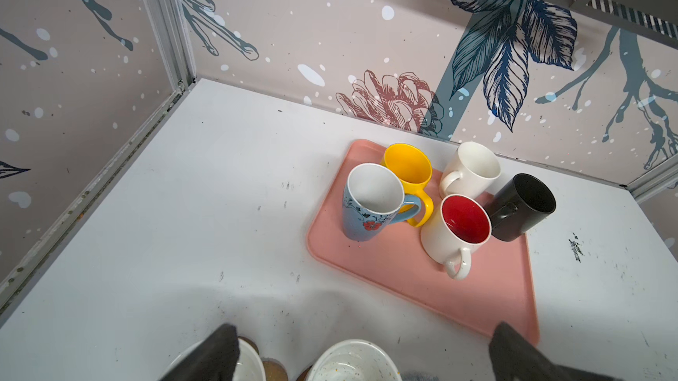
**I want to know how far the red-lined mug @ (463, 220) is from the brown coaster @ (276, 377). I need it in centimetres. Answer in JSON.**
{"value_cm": 34.0}

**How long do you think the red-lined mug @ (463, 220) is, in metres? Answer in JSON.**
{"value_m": 0.110}

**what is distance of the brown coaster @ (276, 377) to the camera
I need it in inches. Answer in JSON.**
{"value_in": 11.6}

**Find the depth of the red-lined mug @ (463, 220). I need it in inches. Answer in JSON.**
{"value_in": 17.5}

